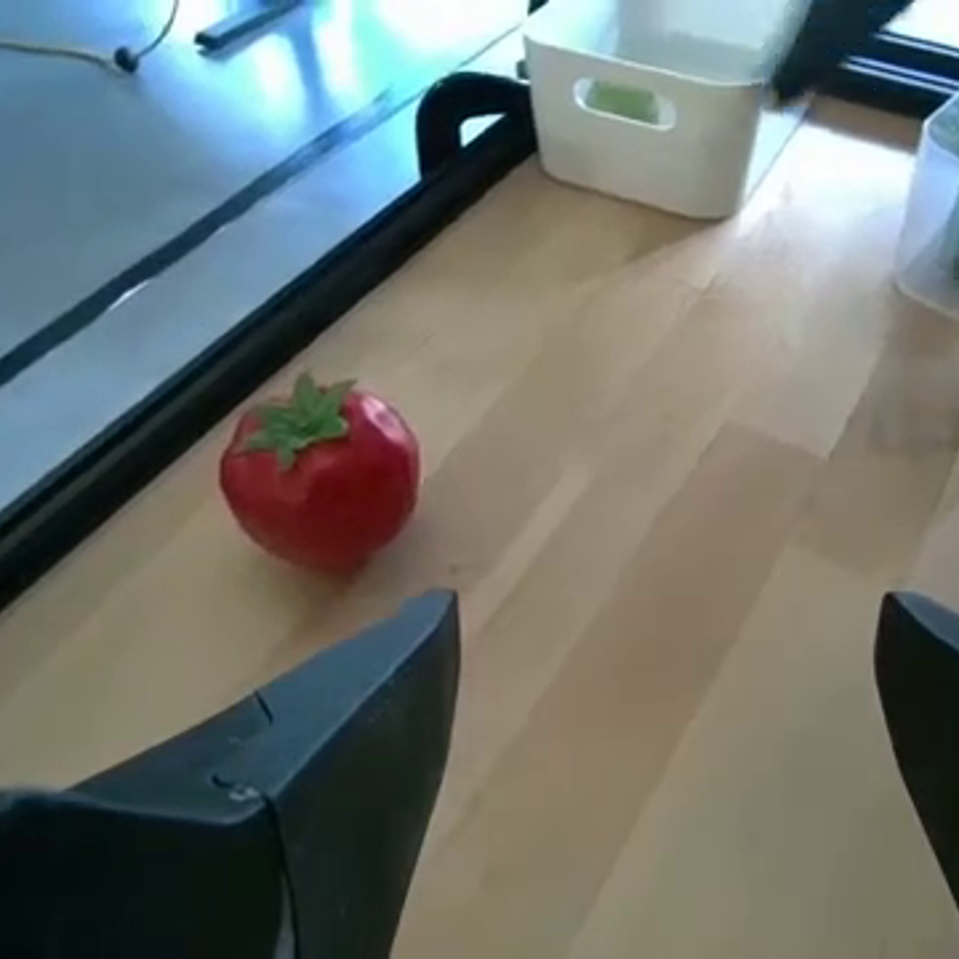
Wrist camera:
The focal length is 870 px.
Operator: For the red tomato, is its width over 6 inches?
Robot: No
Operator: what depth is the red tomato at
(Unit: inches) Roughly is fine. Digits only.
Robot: 11
